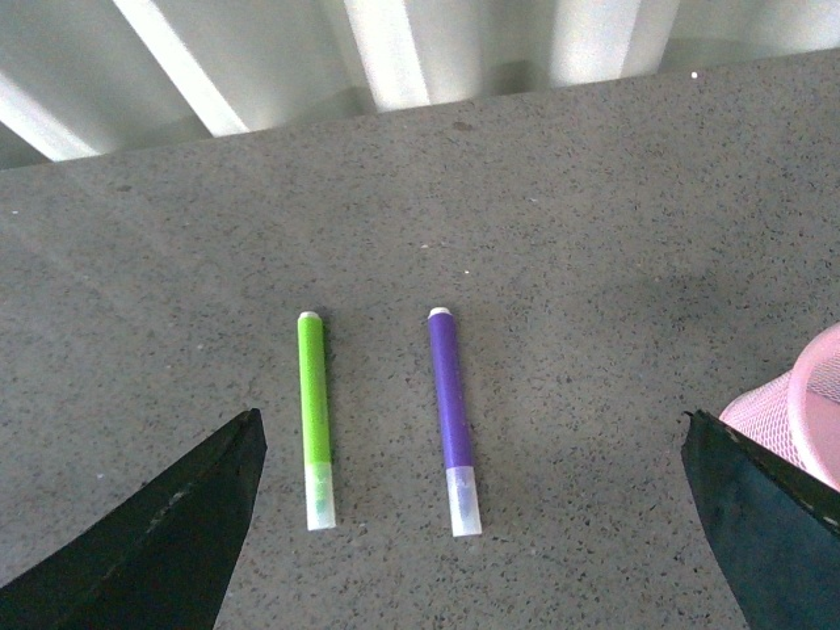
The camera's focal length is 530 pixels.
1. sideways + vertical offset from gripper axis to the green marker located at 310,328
left: 78 mm / down: 102 mm
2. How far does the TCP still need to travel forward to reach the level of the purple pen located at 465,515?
112 mm
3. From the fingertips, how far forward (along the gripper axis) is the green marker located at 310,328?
211 mm
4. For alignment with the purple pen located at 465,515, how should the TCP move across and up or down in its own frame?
right: 15 mm / down: 158 mm
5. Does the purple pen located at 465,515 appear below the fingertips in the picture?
yes
